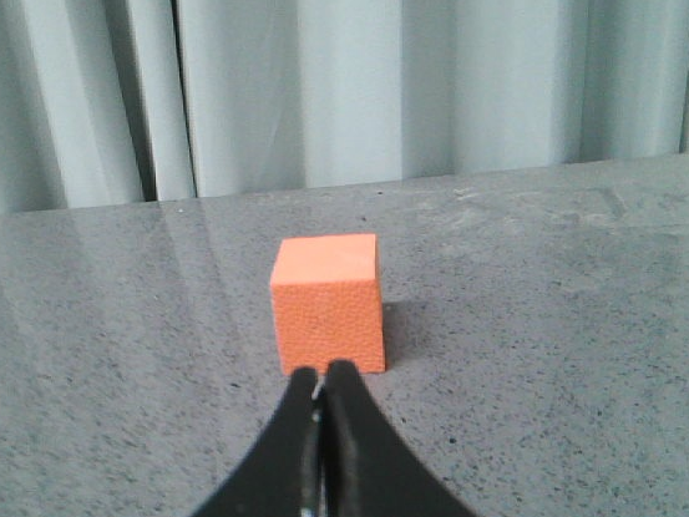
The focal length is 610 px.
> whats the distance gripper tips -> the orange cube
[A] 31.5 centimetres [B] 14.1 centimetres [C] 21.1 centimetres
[C]
